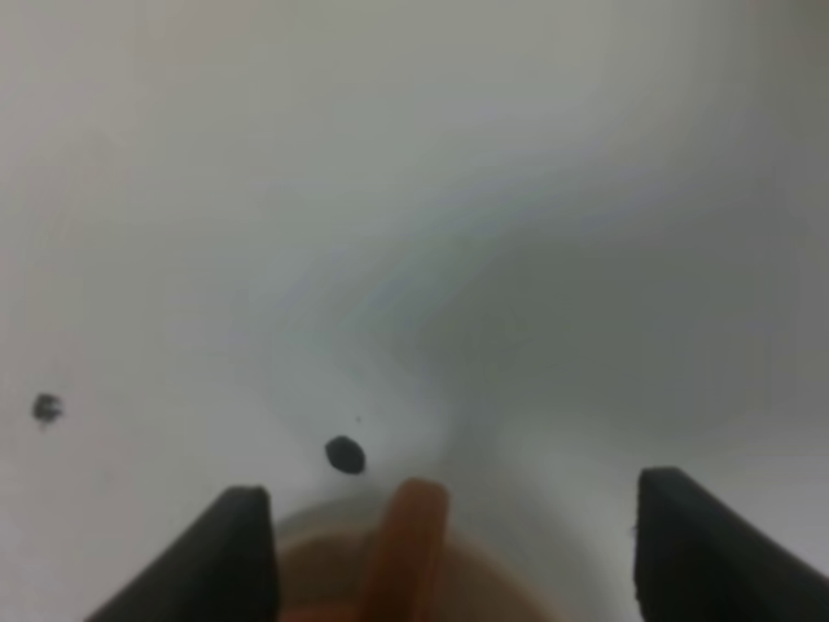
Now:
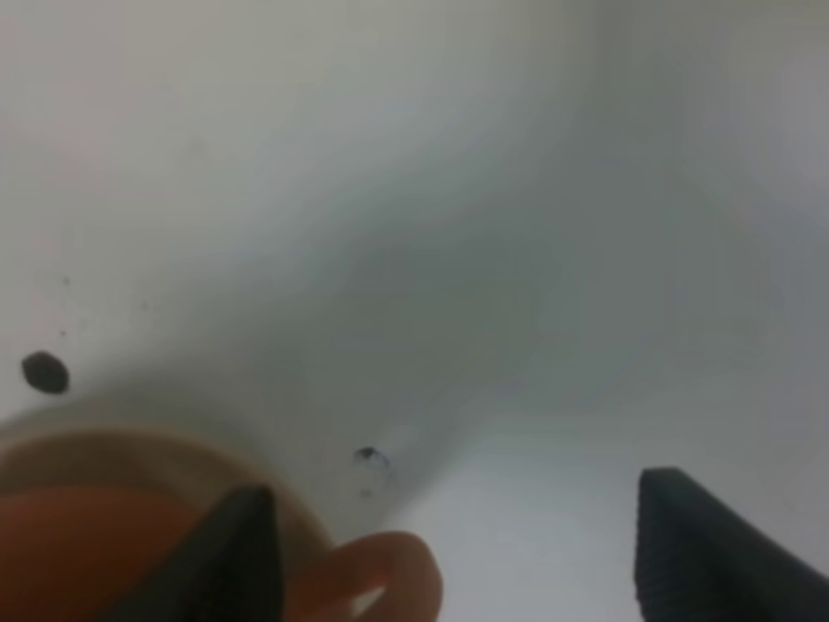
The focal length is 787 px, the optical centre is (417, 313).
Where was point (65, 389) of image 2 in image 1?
[363, 469]
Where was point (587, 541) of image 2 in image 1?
out of view
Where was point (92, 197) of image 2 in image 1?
[377, 304]
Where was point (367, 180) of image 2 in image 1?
[619, 268]
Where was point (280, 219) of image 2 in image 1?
[539, 311]
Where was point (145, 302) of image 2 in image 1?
[424, 394]
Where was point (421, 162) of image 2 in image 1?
[672, 246]
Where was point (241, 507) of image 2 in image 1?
on the gripper
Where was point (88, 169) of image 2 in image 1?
[373, 280]
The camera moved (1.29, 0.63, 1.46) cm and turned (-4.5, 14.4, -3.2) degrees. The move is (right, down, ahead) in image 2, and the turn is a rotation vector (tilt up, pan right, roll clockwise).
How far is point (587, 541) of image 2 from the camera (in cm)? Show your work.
Same point in image 1: out of view, so can't triangulate
Depth ≈ 19.6 cm
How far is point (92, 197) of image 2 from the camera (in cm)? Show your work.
Same point in image 1: (377, 304)
Lens distortion: small
Without the rotation = (377, 304) rotated by (4.5, -14.4, 3.2) degrees = (174, 232)
Disparity in x = 174 - 92 = 82 px
Pixels from centre = 174 - 417 = -243 px
Depth = (focal length · move right - pixels from centre · move ahead) / disparity = (787 · 1.29 - (-243) · 1.46) / 82 = (1015.23 - (-354.78)) / 82 = 1370.01 / 82 = 16.7 cm
